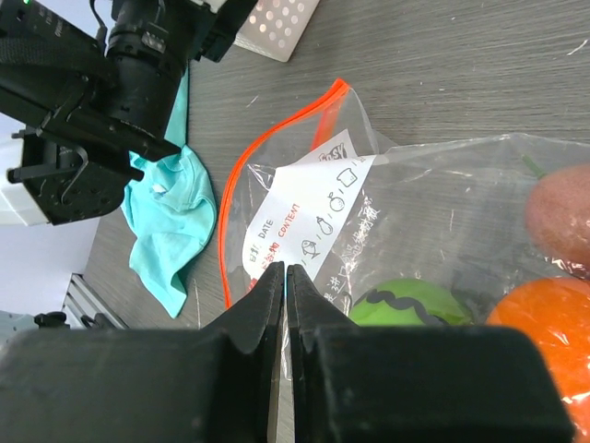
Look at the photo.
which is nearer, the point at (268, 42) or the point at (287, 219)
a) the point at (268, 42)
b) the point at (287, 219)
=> b
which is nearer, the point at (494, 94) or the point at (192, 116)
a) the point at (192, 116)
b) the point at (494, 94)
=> b
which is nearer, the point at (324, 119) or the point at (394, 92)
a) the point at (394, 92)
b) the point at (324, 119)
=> b
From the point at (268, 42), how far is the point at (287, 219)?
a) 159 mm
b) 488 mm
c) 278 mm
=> c
